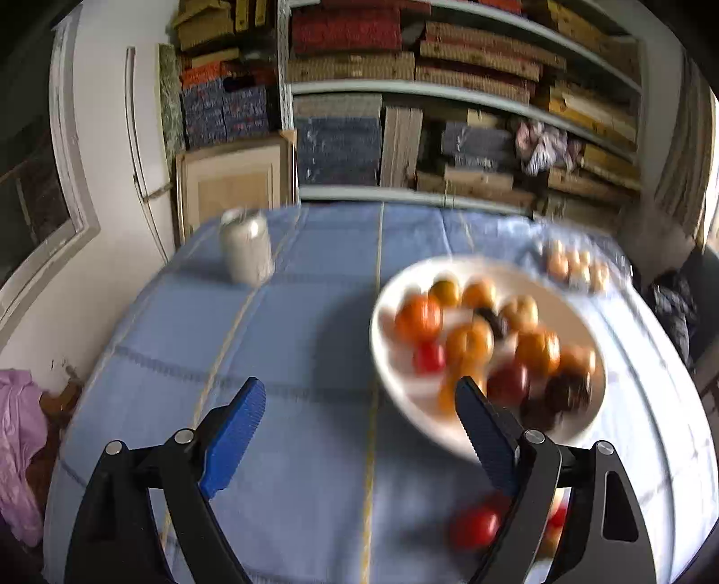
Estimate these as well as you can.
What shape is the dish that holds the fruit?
It is round.

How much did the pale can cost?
I can't tell what the can cost from a photo.

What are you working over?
a blue cloth with yellow lines

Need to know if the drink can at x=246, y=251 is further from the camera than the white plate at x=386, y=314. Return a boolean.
True

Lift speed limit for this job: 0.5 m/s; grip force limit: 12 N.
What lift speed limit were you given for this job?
My lift speed limit for this job is 0.5 m/s.

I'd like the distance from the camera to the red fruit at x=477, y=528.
About 4.8 inches

